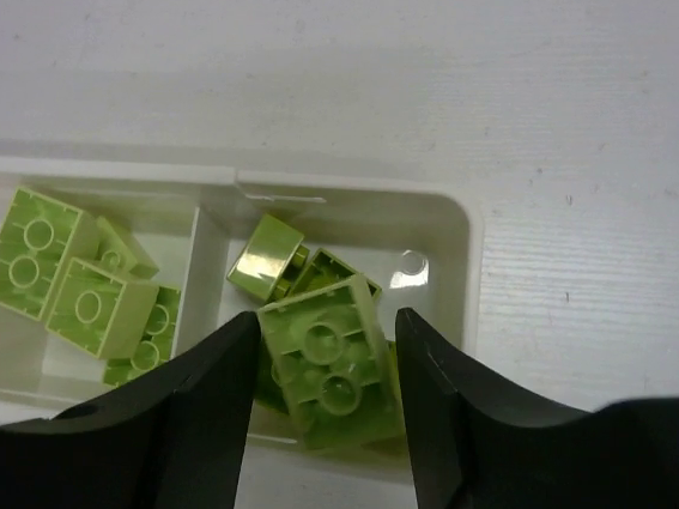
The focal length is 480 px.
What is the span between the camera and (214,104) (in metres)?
0.25

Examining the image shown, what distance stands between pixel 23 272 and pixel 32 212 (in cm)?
2.4

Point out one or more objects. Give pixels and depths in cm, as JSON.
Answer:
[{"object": "lime-green brick", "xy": [329, 370], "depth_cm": 16.7}]

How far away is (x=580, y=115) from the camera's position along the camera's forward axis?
0.22 m

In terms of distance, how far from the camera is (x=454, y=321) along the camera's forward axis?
16.7 centimetres

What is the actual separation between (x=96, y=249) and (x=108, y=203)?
0.82 inches

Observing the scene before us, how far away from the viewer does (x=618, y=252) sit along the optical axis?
20.6 centimetres

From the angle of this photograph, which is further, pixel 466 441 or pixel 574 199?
pixel 574 199

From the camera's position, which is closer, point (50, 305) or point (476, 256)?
point (476, 256)

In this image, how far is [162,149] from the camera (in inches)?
9.82

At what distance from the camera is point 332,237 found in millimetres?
216

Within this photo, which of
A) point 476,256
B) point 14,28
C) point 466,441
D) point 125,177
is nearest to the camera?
point 466,441

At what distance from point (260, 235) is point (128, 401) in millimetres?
118

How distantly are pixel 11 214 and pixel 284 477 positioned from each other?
159 mm

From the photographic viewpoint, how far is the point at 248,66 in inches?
9.91

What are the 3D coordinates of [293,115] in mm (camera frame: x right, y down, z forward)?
(-23, -71, 242)

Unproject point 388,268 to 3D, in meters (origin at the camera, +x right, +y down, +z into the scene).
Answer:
(0.023, 0.007, 0.218)

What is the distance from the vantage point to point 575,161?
21.7 cm
